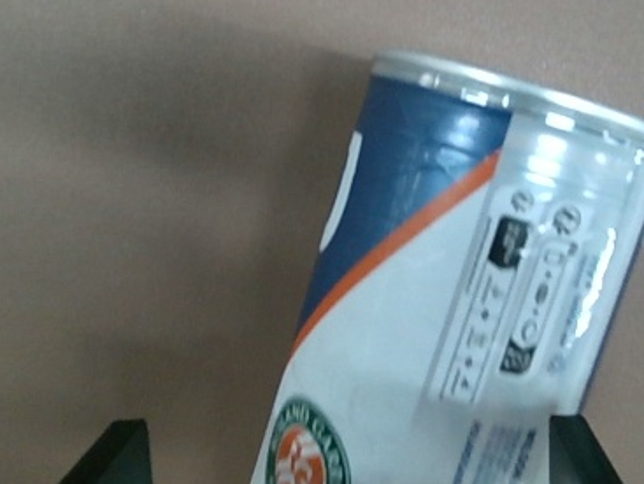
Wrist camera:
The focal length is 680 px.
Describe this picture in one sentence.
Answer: A white, blue and orange can with a round green-edged logo lies on a plain brown surface, with the dark tips of a gripper at the bottom of the view.
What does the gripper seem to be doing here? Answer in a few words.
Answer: Reaching for a container
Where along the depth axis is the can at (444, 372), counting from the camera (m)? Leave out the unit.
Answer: 0.131
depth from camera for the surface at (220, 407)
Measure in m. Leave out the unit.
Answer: 0.216
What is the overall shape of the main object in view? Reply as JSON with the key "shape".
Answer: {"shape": "cylinder"}
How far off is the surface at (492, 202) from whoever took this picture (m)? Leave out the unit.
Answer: 0.122
